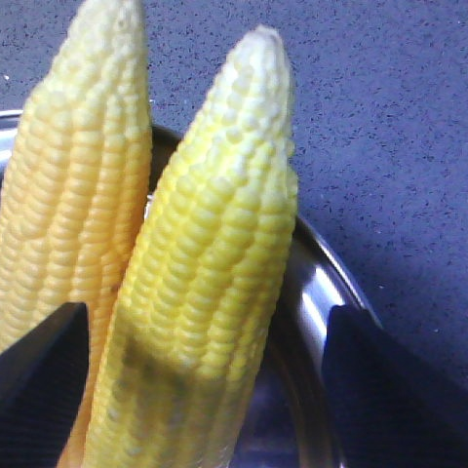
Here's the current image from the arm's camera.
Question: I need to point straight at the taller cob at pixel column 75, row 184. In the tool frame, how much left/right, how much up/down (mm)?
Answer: 38 mm left, then 31 mm up

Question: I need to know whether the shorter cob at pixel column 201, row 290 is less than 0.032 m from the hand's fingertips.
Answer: Yes

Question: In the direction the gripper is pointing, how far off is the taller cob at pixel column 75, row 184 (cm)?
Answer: 3.0 cm

